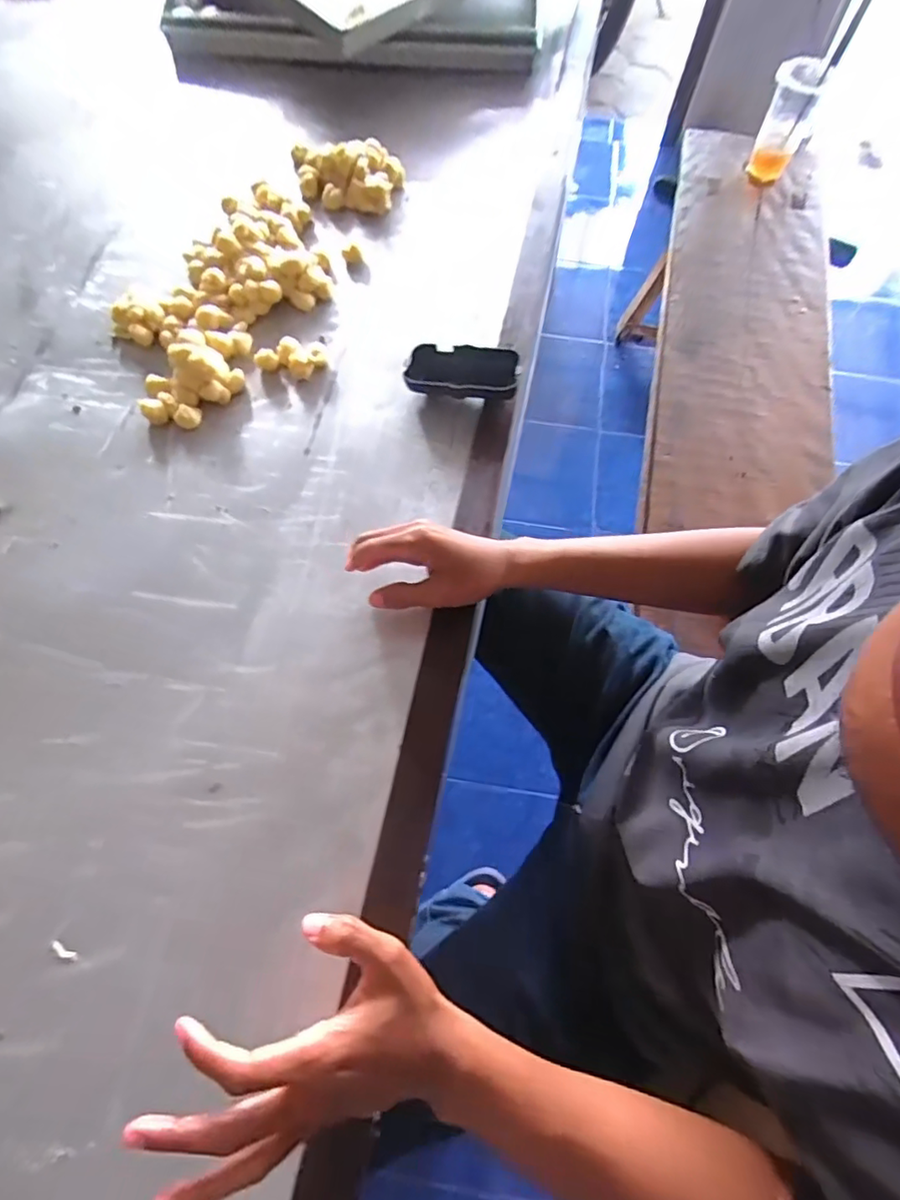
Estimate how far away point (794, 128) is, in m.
0.937
